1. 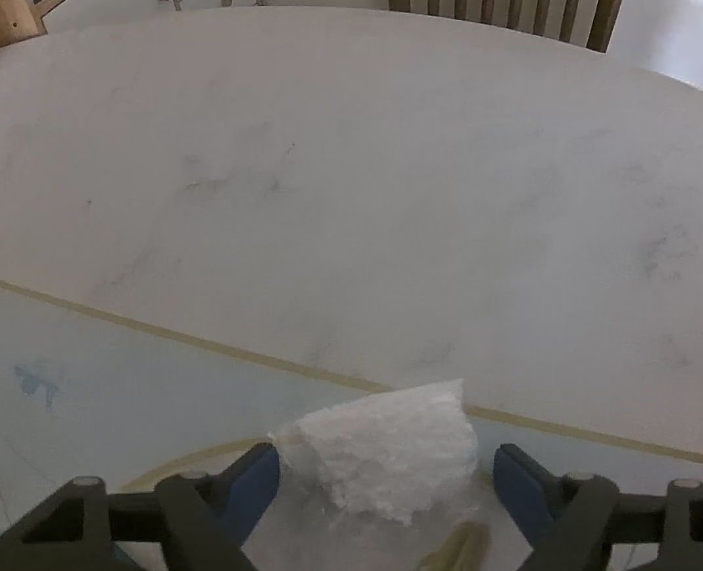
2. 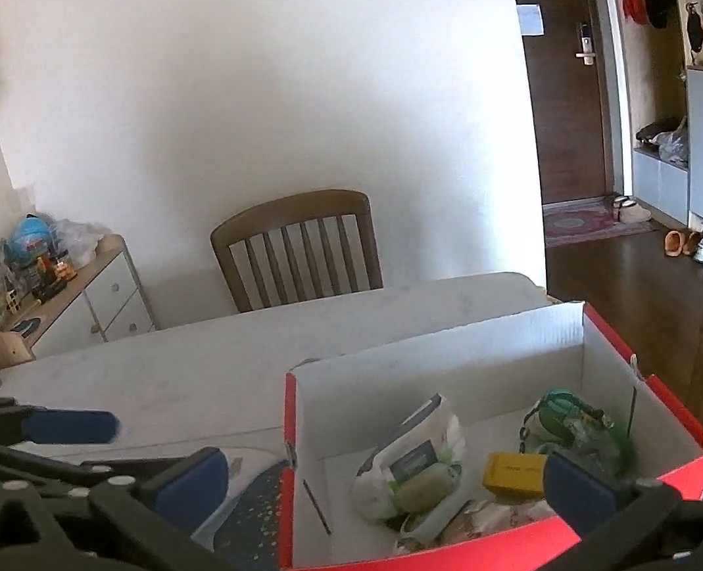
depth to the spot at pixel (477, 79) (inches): 50.1
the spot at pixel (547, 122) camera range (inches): 109.8
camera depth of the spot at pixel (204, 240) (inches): 57.4
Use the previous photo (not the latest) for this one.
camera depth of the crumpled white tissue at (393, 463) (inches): 5.3
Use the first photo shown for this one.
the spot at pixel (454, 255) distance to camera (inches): 8.3
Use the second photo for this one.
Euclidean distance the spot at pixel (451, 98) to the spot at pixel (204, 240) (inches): 32.9
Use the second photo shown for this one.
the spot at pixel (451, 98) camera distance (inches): 51.1
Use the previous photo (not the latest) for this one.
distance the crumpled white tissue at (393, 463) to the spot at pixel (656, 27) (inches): 42.8
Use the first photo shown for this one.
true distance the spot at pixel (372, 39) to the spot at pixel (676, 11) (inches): 33.9
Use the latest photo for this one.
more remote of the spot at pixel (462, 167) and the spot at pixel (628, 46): spot at pixel (628, 46)
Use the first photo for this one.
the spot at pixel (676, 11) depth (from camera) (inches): 28.8
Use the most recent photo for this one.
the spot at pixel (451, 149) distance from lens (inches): 53.7
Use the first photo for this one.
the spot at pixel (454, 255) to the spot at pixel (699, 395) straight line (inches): 4.9
